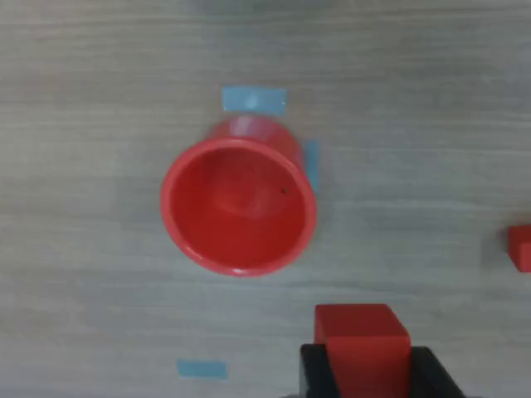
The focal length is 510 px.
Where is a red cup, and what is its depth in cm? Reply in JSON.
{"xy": [238, 207], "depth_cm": 37.3}
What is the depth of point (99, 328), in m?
0.458
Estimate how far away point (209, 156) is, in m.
0.358
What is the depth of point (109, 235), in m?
0.411
